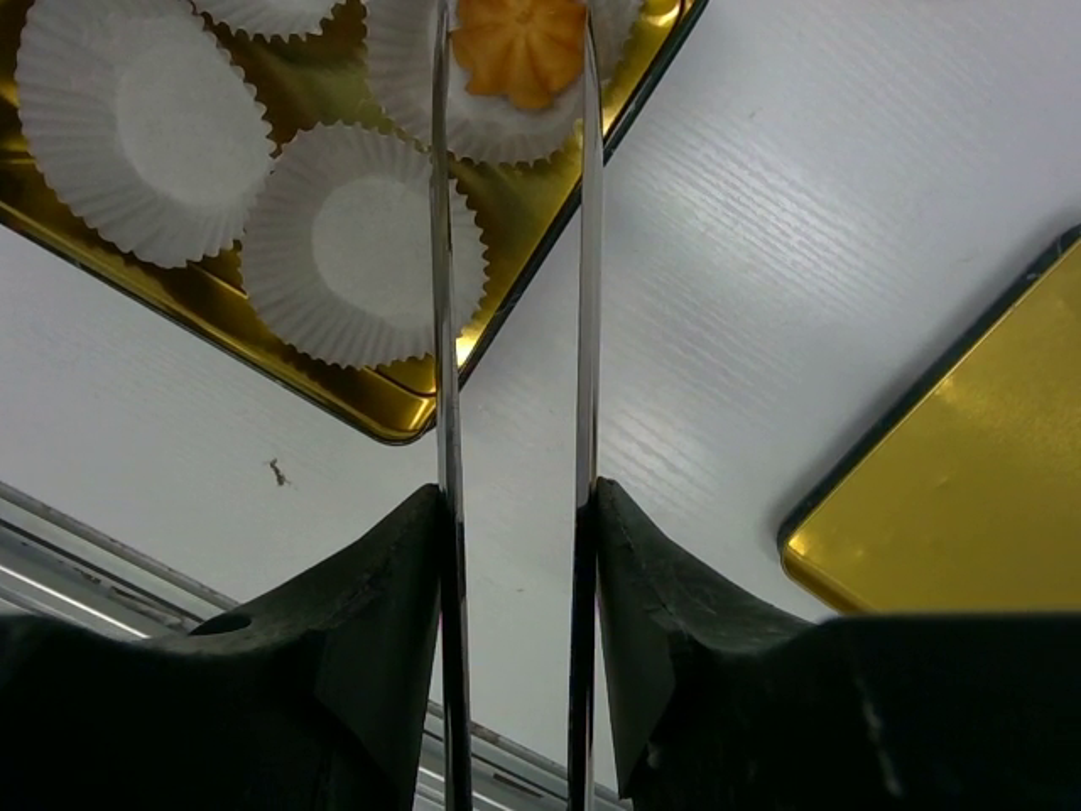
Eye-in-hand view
Suppose a robot must pull the white paper cup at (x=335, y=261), not push it, so it ends up further off-centre in the image. Which side of the white paper cup should the gripper hold, right or left?
left

In a vertically flipped version of this photo, is the tray at (x=309, y=83) on the right or left?
left

